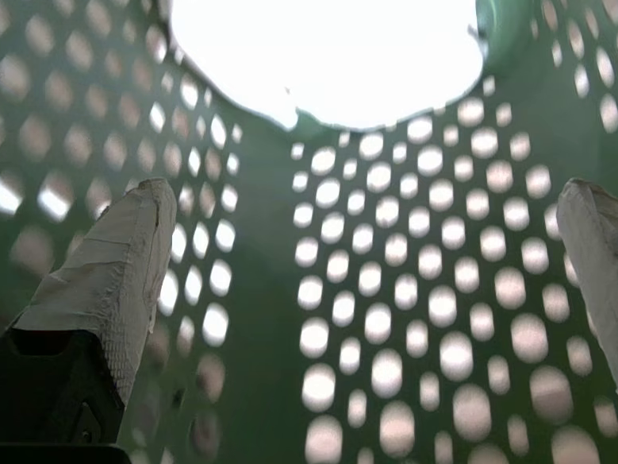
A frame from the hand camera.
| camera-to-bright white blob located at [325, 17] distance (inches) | 12.4 |
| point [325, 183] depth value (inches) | 14.3 |
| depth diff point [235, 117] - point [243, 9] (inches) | 2.2 |
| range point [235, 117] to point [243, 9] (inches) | 3.1 |
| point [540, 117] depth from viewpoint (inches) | 12.5 |
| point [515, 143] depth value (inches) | 12.7 |
